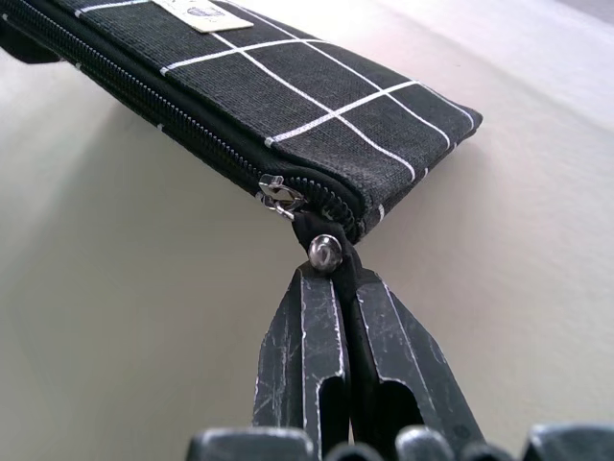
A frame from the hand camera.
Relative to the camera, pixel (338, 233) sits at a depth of 9 centimeters.
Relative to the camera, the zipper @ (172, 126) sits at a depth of 11 centimeters.
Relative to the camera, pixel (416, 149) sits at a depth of 13 centimeters.
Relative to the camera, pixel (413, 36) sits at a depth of 24 centimeters.
